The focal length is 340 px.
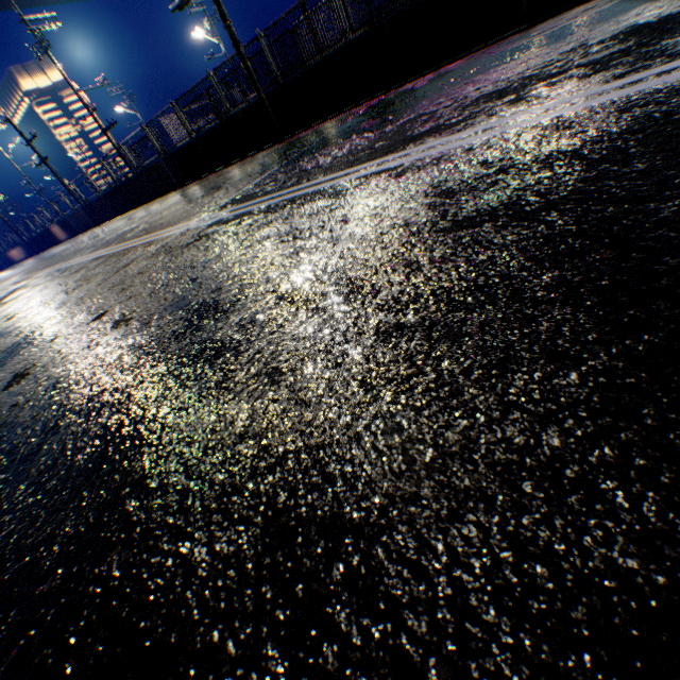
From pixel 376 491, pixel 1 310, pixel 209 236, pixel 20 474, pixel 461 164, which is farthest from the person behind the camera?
pixel 1 310

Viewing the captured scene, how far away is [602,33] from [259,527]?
5.20 meters

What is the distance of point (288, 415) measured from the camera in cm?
98

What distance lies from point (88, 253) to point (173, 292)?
8170 mm

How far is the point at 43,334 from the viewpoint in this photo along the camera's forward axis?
10.6 ft

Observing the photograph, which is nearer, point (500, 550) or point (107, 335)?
point (500, 550)

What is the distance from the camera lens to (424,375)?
34.8 inches

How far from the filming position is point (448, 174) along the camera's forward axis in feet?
6.61

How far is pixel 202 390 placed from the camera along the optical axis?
1274 mm

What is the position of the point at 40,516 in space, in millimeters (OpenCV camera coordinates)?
(-953, 564, 1083)

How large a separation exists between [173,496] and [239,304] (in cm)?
107

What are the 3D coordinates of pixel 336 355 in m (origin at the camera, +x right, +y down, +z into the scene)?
(-0.01, 0.05, 1.10)

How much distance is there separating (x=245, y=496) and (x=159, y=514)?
0.87ft

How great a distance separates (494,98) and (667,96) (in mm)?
1871

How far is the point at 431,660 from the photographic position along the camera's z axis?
1.55 feet

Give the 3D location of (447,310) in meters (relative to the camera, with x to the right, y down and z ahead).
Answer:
(0.33, -0.09, 1.05)

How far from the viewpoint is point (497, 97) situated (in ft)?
10.2

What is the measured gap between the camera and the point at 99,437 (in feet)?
4.33

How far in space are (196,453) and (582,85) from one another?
320cm

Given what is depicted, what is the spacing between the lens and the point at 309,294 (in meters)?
1.53

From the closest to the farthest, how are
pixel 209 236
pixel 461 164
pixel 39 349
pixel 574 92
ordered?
1. pixel 461 164
2. pixel 574 92
3. pixel 39 349
4. pixel 209 236

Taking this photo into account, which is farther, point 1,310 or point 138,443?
point 1,310

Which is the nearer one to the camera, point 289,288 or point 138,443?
point 138,443
